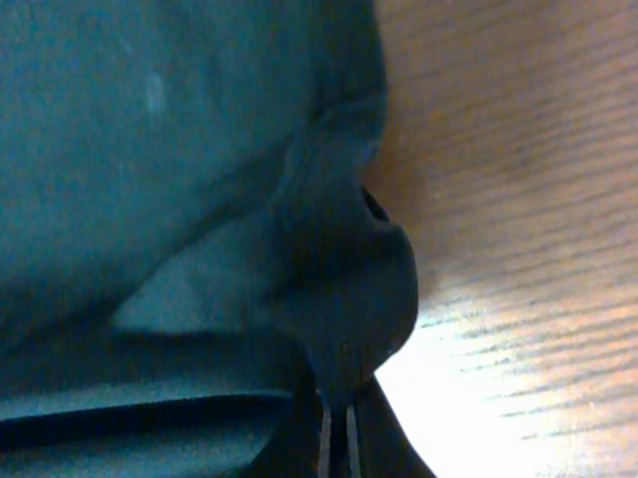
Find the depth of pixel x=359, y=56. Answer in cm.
11.8 centimeters
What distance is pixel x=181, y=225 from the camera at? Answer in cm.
13.5 centimeters
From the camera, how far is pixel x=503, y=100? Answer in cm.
11.3 centimeters
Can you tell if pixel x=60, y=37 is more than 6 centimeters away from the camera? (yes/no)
yes
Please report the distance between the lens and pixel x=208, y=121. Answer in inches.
5.0 inches
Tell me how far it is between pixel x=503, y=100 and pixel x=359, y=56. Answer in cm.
4.1 centimeters
